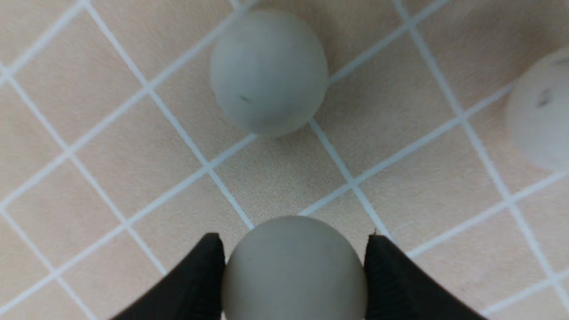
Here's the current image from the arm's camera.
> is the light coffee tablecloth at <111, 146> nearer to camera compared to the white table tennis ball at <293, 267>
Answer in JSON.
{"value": false}
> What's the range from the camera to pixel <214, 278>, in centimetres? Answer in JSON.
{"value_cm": 10.2}
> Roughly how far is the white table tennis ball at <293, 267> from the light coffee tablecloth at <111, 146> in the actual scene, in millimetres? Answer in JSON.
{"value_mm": 108}
